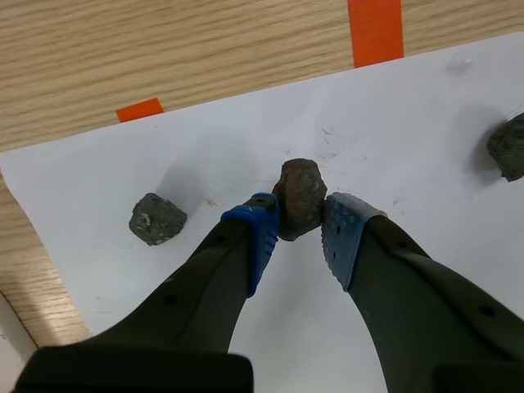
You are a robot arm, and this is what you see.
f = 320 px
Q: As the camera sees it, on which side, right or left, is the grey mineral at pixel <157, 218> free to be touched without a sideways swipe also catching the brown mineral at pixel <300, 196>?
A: Left.
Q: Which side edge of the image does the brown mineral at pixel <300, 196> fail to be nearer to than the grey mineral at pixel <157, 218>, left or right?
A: Left.
